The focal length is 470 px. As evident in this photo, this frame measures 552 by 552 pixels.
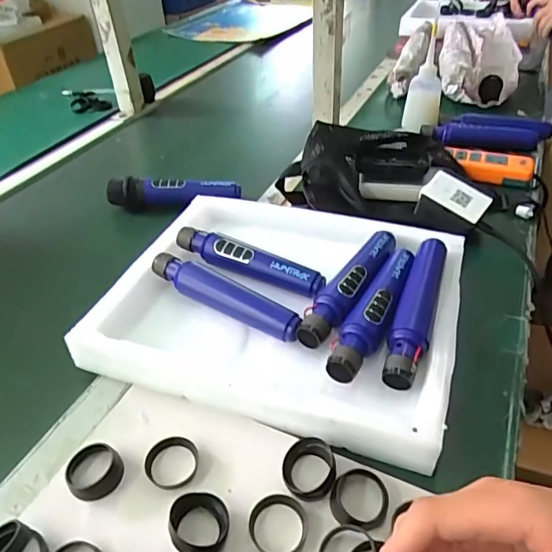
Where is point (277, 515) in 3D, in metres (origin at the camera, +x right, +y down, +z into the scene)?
(0.001, 0.189, 0.372)

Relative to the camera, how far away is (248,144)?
1.093 meters

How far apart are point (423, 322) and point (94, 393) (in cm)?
32.7

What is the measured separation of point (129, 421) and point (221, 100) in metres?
0.900

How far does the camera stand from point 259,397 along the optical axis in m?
0.409

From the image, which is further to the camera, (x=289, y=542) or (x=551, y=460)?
(x=551, y=460)

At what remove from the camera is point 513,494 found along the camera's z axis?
0.221 m

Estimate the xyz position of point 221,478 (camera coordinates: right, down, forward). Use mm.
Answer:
(-45, 170, 396)

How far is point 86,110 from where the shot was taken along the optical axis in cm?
109.8

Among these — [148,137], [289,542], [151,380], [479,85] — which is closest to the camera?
[289,542]

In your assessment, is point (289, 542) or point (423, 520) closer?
point (423, 520)

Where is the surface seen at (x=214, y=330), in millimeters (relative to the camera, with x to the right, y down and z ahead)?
(-65, 59, 505)

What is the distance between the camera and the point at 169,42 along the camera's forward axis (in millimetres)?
1672

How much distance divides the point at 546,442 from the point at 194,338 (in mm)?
485

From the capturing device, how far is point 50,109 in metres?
1.113

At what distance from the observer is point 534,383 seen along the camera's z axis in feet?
2.629

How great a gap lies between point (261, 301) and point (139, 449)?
0.594ft

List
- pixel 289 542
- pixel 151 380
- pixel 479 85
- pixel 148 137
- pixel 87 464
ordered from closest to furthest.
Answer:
pixel 289 542 → pixel 87 464 → pixel 151 380 → pixel 479 85 → pixel 148 137

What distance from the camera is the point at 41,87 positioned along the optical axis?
119.9 centimetres

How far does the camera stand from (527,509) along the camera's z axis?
0.214m

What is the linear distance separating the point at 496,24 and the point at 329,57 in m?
0.790

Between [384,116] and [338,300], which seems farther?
[384,116]

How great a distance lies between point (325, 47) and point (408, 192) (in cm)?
31.3
